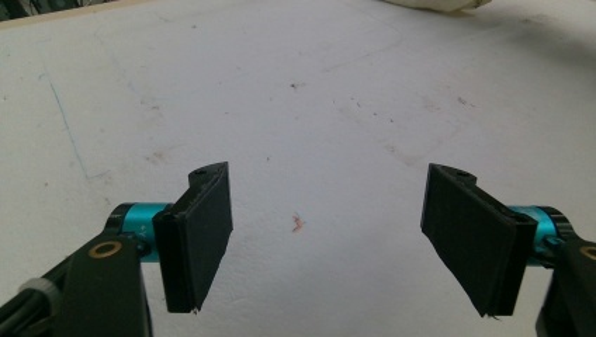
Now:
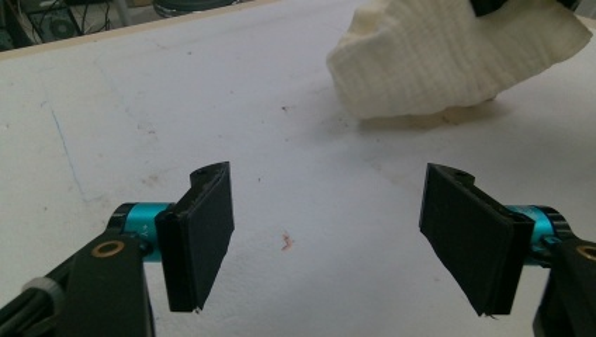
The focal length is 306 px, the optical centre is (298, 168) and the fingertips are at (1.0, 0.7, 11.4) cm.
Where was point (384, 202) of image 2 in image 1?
[398, 185]
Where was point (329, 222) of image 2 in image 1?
[341, 204]
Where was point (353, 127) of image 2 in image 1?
[366, 106]
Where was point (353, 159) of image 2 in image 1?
[366, 139]
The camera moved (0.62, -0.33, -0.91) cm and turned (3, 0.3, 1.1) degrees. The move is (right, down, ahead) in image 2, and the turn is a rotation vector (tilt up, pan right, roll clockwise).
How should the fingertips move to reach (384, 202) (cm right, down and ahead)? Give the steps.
In image 1: (398, 185)
Lens distortion: small
With the camera's turn undone = (398, 185) rotated by (-3, -0.3, -1.1) degrees = (397, 199)
Shift in x = 397 - 384 = 13 px
Pixels from centre = 397 - 298 = 99 px
Depth = (focal length * move right - pixels from centre * move ahead) / shift = (306 * 0.62 - 99 * (-0.91)) / 13 = (189.72 - (-90.09)) / 13 = 279.81 / 13 = 21.5 cm
Right of the camera = (x - centre x) * depth / focal length = (384 - 298) * 21.5 / 306 = 6.0 cm
Down from the camera = (y - centre y) * depth / focal length = (202 - 168) * 21.5 / 306 = 2.4 cm
Offset = (right, down, depth) - fingertips = (6.0, 2.4, 21.5) - (1.0, 0.7, 11.4) = (5.0, 1.7, 10.1) cm
Between the fingers? no
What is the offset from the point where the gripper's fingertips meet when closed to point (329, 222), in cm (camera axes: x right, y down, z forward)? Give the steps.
In image 1: (341, 204)
Lens distortion: small
With the camera's turn undone = (341, 204) rotated by (-3, -0.3, -1.1) degrees = (341, 220)
Shift in x = 341 - 329 = 12 px
Pixels from centre = 341 - 298 = 43 px
Depth = (focal length * move right - pixels from centre * move ahead) / shift = (306 * 0.62 - 43 * (-0.91)) / 12 = (189.72 - (-39.13)) / 12 = 228.85 / 12 = 19.1 cm
Right of the camera = (x - centre x) * depth / focal length = (329 - 298) * 19.1 / 306 = 1.9 cm
Down from the camera = (y - centre y) * depth / focal length = (222 - 168) * 19.1 / 306 = 3.4 cm
Offset = (right, down, depth) - fingertips = (1.9, 3.4, 19.1) - (1.0, 0.7, 11.4) = (0.9, 2.7, 7.7) cm
Between the fingers? no
